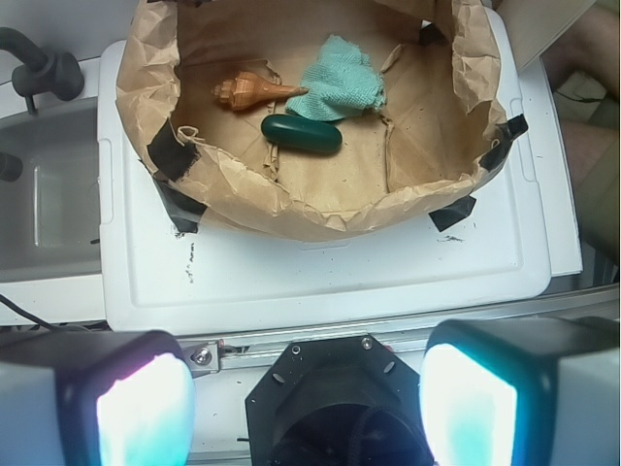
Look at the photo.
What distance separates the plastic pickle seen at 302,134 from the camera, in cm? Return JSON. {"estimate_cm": 27.5}
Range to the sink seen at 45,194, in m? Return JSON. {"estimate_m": 0.366}
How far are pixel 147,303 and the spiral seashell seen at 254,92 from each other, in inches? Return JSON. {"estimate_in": 8.4}
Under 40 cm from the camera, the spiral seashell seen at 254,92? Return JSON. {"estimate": true}
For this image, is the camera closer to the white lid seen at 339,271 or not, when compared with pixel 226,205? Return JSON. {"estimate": false}
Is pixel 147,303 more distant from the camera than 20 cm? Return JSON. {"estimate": true}
